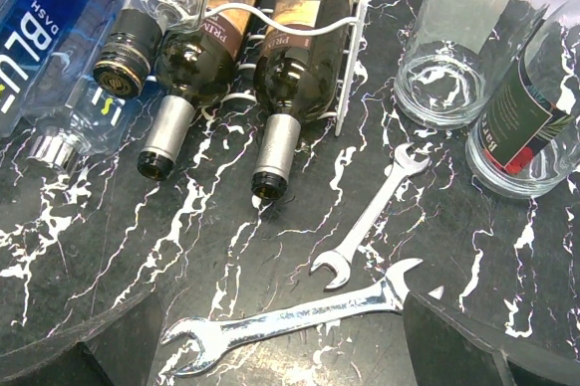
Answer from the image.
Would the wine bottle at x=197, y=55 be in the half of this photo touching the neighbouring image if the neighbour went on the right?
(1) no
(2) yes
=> (1)
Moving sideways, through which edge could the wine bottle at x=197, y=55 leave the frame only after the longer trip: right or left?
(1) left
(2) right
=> (2)
